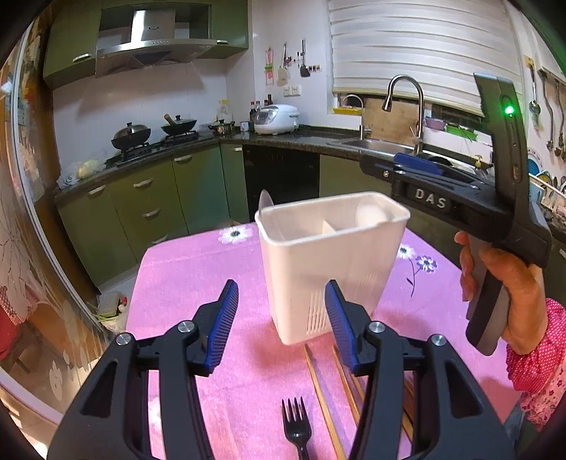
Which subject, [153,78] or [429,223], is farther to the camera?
[153,78]

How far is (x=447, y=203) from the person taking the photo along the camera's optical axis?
10.0 centimetres

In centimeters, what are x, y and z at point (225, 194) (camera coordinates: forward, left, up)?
(173.4, 45.3, 31.0)

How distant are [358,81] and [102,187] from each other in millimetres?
1810

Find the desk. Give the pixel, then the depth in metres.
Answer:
(198, 283), 0.337 metres

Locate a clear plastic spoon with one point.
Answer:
(265, 203)

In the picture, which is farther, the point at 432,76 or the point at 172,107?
the point at 172,107

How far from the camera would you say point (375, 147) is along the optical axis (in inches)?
40.75

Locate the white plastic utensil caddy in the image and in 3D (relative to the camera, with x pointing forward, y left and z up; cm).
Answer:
(329, 262), at (17.6, -4.0, -2.5)

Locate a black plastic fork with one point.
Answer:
(296,425)

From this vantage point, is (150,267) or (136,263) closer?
(150,267)

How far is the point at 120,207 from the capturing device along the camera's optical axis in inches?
43.96

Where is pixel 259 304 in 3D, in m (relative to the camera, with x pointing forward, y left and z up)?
(0.300, 0.030, -0.103)

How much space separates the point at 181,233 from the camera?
61.09 inches

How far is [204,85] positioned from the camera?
66.32 inches

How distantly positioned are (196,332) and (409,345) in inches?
3.30

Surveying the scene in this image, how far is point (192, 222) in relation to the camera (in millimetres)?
1594

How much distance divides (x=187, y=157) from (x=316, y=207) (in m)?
1.42

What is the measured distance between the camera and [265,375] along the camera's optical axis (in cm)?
20.6

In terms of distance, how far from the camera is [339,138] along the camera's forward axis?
118.4cm

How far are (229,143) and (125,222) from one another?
2.993ft
